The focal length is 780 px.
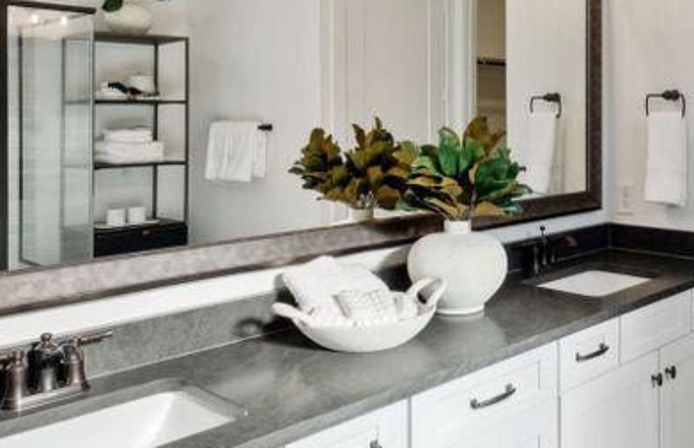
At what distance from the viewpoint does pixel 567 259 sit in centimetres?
284

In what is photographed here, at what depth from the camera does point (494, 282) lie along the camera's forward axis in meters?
2.13

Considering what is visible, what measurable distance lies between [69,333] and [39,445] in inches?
8.9

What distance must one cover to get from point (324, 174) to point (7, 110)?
29.6 inches

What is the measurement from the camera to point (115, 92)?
1.84 m

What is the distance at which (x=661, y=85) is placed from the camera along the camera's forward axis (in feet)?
9.10

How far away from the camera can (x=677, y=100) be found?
8.85 feet

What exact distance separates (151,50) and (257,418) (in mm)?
862

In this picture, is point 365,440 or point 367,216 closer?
point 365,440

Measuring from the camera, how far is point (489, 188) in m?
2.20

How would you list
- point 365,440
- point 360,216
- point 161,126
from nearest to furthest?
point 365,440, point 161,126, point 360,216

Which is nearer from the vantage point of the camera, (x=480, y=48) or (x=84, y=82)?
(x=84, y=82)

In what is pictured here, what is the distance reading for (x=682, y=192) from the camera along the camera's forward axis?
2674 millimetres

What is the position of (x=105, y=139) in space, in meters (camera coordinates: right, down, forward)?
(-0.51, -0.20, 1.84)

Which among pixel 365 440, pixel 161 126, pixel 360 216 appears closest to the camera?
pixel 365 440

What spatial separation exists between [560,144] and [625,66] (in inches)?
17.5

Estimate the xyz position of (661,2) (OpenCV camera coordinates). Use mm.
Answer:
(1185, -836, 2739)

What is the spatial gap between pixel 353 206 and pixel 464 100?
603 millimetres

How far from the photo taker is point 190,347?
193 cm

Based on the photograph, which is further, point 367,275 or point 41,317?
point 367,275

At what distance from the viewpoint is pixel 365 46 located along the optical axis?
2.23 m

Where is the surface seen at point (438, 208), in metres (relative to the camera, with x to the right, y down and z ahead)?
(0.26, -0.05, 2.19)

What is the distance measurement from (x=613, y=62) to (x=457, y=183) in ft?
3.85
